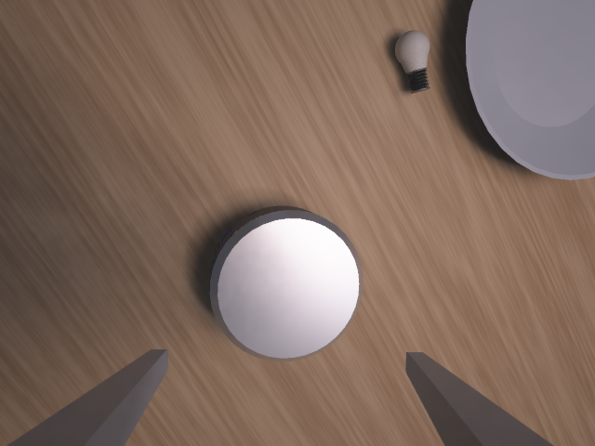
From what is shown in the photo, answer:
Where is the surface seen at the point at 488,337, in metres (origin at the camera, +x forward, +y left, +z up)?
(0.290, -0.135, -0.081)

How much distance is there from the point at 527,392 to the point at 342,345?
15.2 cm

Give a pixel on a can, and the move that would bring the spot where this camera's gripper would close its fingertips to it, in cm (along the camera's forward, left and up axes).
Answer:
(284, 283), offset (8.7, 0.4, 1.1)

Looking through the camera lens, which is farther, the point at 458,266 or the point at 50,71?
the point at 458,266

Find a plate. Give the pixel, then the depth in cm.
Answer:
(536, 81), 26.7 cm

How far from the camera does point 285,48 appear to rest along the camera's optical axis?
0.775ft

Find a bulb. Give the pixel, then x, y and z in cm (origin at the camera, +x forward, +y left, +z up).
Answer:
(414, 59), at (23.5, -6.7, 9.4)

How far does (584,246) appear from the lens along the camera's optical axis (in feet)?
0.973

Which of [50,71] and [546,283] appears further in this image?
[546,283]

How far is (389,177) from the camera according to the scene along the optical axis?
10.20 inches

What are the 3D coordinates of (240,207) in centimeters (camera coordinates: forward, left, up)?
(24.3, 3.4, 0.9)

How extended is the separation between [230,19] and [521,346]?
293 millimetres

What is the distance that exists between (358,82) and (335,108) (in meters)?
0.021

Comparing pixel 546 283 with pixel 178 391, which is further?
pixel 546 283

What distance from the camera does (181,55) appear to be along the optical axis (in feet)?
0.740

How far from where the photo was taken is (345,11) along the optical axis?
0.240 meters

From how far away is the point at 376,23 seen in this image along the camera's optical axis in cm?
24.5

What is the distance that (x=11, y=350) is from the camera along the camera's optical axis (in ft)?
0.746

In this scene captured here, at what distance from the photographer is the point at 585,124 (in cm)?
27.5

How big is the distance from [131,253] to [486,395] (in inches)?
10.35
